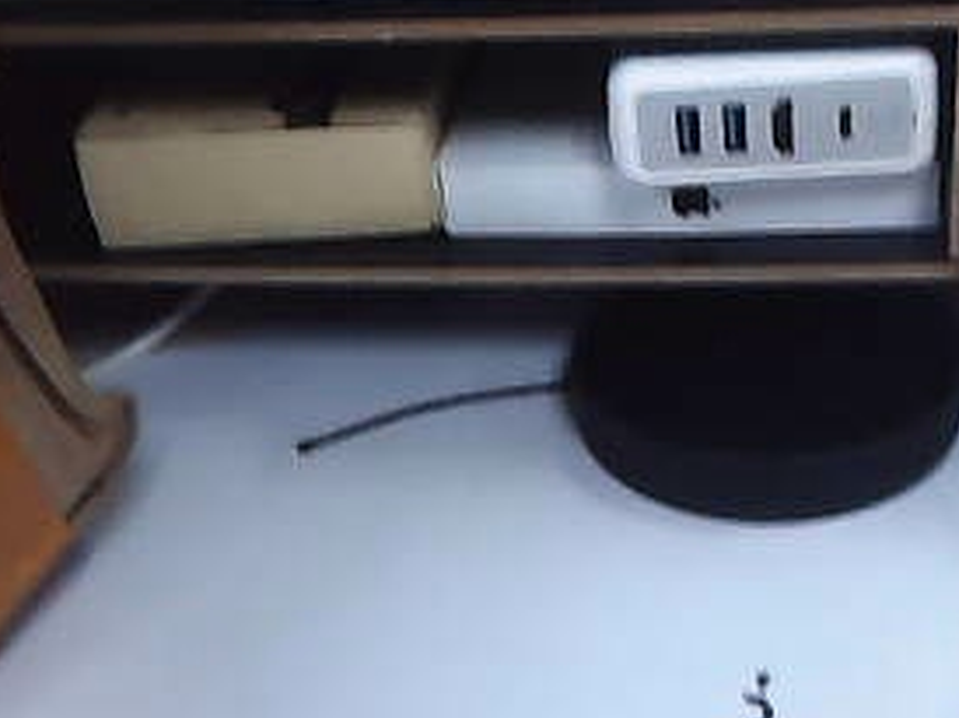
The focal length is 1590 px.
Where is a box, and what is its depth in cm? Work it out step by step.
Pixel: (323, 152)
Edge pixels: (78, 158), (434, 141)
Size in pixels = sqrt((434 - 78)^2 + (158 - 141)^2) = 356 px
True size: about 9.3 cm
Depth = focal length * true size / size in pixels = 1590 * 9.3 / 356 = 41.5 cm
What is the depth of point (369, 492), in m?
0.397
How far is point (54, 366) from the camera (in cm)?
34.5
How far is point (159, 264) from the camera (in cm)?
42.1
